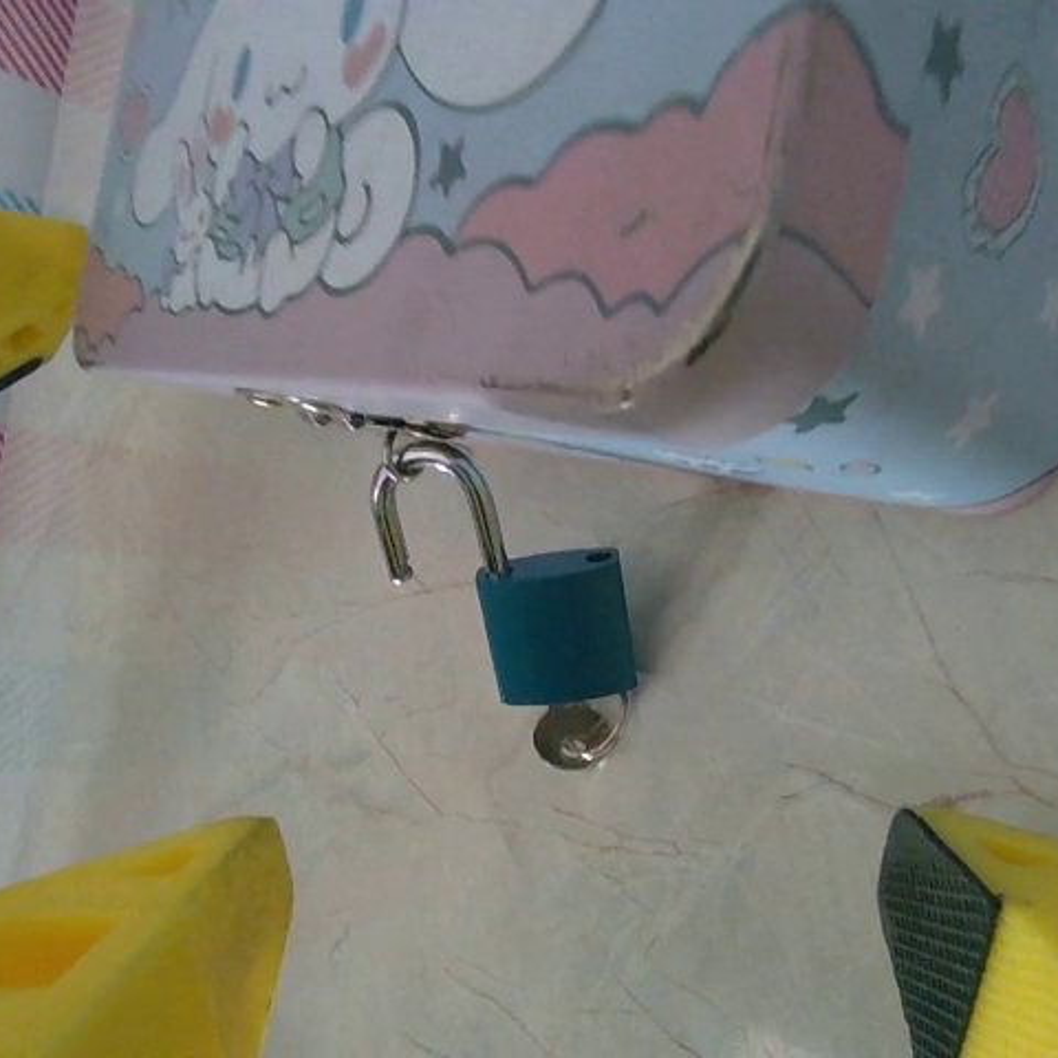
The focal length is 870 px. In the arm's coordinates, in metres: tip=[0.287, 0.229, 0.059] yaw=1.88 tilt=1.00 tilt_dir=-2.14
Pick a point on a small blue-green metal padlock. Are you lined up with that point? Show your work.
Small blue-green metal padlock: at (556, 629)
Going straight down, the gripper lands at: (821, 827)
Gap right in the picture ≈ -0.033 m
Gap up in the picture ≈ 0.031 m
Picture right, in the arm's axes = (cos(yaw), sin(yaw)) = (cos(1.88), sin(1.88)) = (-0.304, 0.953)
Picture up, in the arm's axes = (-sin(yaw), cos(yaw)) = (-0.953, -0.304)
Move = gap right · picture right + gap up · picture up = -0.033 · (-0.304, 0.953) + 0.031 · (-0.953, -0.304) = (-0.020, -0.041) m
New position = tip + move = (0.287, 0.229) + (-0.020, -0.041) = (0.267, 0.188) m
Length of the move = √((-0.020)² + (-0.041)²) = 0.046 m
Lined up (within 0.02 m)? 0.046 ≥ 0.02, so no
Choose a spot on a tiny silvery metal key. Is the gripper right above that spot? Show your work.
Tiny silvery metal key: at (583, 735)
Going straight down, the gripper lands at: (821, 827)
Gap right in the picture ≈ -0.048 m
Gap up in the picture ≈ 0.014 m
Picture right, in the arm's axes = (cos(yaw), sin(yaw)) = (cos(1.88), sin(1.88)) = (-0.304, 0.953)
Picture up, in the arm's axes = (-sin(yaw), cos(yaw)) = (-0.953, -0.304)
Move = gap right · picture right + gap up · picture up = -0.048 · (-0.304, 0.953) + 0.014 · (-0.953, -0.304) = (0.001, -0.050) m
New position = tip + move = (0.287, 0.229) + (0.001, -0.050) = (0.288, 0.179) m
Length of the move = √(0.001² + (-0.050)²) = 0.050 m
Lined up (within 0.02 m)? 0.050 ≥ 0.02, so no
